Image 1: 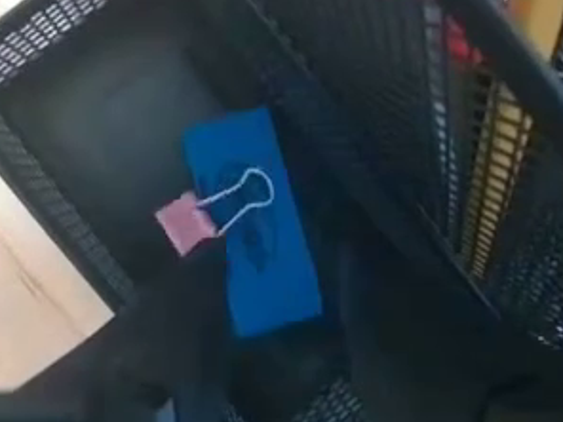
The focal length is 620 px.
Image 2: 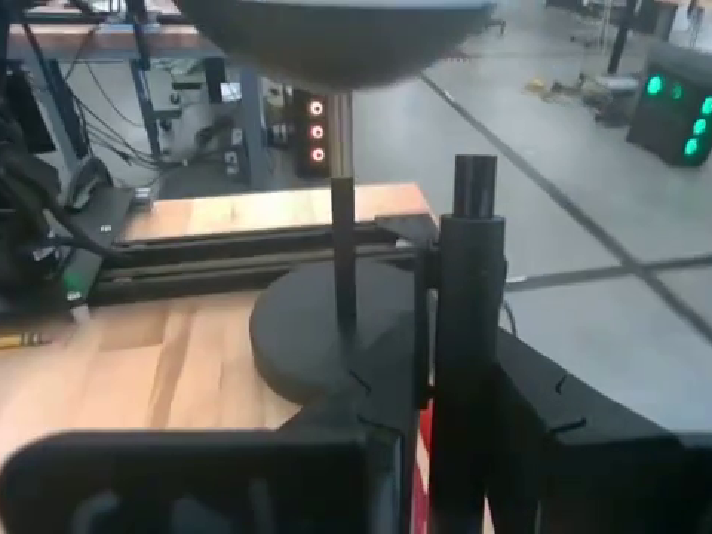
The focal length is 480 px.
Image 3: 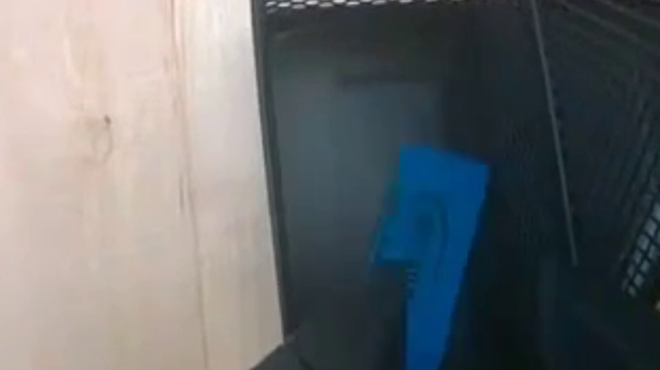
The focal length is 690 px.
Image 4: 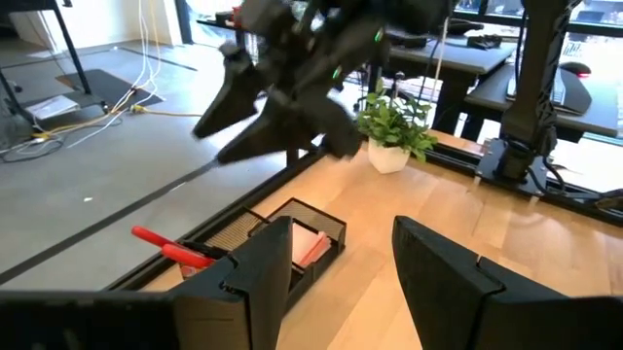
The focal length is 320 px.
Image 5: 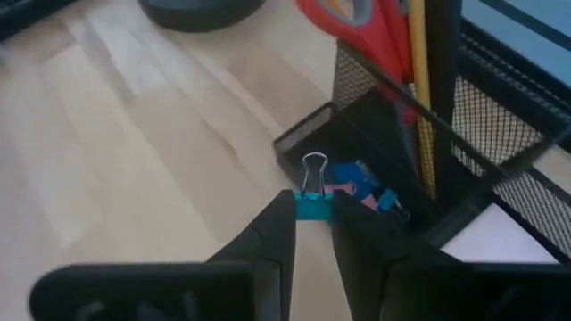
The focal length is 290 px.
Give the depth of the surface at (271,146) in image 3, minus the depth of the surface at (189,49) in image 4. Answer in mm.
-4524
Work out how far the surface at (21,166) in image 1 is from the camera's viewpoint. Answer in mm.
122
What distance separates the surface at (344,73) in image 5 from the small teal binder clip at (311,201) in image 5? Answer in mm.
101
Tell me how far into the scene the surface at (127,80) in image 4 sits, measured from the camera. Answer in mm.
3445
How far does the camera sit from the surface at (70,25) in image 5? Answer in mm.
304
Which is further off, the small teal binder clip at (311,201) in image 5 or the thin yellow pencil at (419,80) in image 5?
thin yellow pencil
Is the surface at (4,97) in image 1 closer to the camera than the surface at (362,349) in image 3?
nope
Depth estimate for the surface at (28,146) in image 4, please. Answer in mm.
2299
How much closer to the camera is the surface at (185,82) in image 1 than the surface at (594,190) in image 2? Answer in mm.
2283
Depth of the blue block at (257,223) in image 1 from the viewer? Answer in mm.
137
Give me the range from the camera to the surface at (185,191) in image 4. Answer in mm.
1952
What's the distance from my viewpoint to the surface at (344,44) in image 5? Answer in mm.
150
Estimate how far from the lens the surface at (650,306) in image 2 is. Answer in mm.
1644
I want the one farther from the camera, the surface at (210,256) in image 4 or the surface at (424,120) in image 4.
surface at (424,120) in image 4
